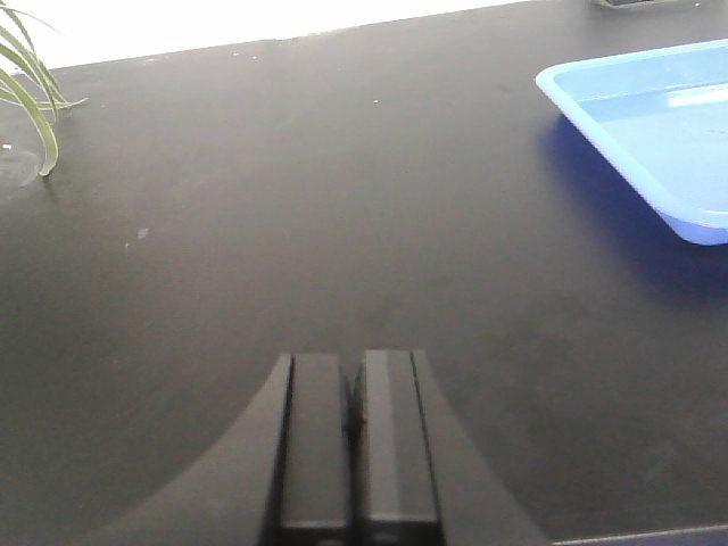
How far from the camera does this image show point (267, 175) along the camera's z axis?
468 millimetres

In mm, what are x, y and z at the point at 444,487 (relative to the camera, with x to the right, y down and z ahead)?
(12, 32, 75)

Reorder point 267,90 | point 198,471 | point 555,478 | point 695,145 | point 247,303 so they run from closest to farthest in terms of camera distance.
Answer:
point 198,471 < point 555,478 < point 247,303 < point 695,145 < point 267,90

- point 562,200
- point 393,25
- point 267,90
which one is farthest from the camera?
point 393,25

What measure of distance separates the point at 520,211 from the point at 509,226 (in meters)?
0.020

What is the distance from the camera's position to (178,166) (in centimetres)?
50.3

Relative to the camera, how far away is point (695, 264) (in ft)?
1.020

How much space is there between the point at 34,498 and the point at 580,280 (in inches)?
11.37

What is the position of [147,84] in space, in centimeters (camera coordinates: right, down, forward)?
(-26.0, -20.8, 70.3)

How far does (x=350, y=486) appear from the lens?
8.0 centimetres

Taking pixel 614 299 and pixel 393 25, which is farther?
pixel 393 25

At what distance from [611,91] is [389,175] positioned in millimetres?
215

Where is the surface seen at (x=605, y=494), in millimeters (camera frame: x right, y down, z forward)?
(95, 93, 215)

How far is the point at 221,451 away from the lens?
0.081 m

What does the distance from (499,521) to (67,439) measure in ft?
0.856

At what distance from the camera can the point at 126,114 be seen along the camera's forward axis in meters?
0.632

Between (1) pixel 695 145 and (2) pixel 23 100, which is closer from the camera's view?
(1) pixel 695 145

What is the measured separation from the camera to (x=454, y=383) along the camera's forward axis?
10.45 inches

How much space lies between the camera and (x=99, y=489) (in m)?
0.246

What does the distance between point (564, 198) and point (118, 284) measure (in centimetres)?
30.2

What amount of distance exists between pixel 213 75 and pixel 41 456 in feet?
1.773

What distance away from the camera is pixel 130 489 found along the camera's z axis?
0.244m

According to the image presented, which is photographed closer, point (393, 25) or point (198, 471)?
point (198, 471)
